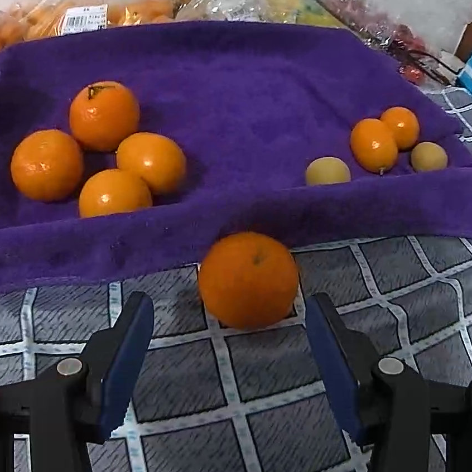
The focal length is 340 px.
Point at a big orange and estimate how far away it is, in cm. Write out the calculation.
Location: (249, 279)
Edge pixels: (198, 286), (298, 275)
Size in pixels = √((298 - 198)² + (286 - 275)²) = 101 px
True size ≈ 4.1 cm
Depth = focal length · true size / size in pixels = 340 · 4.1 / 101 = 13.8 cm
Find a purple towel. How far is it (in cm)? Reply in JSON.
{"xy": [255, 101], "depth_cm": 25.2}
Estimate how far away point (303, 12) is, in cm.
30.9
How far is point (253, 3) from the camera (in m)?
0.299
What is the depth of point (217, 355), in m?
0.136
